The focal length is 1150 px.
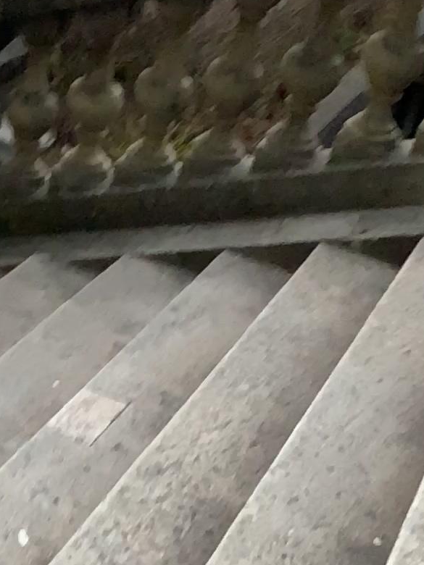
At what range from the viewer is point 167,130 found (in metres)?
4.24

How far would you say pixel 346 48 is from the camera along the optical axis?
12.7 feet

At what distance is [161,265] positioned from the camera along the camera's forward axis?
4.12m

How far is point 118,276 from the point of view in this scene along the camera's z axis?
4.06 meters

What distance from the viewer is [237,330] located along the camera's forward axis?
3.42 meters

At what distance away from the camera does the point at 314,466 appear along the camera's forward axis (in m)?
2.54

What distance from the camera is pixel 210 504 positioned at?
2.56 meters

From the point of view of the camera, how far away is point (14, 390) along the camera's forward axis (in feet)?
10.8
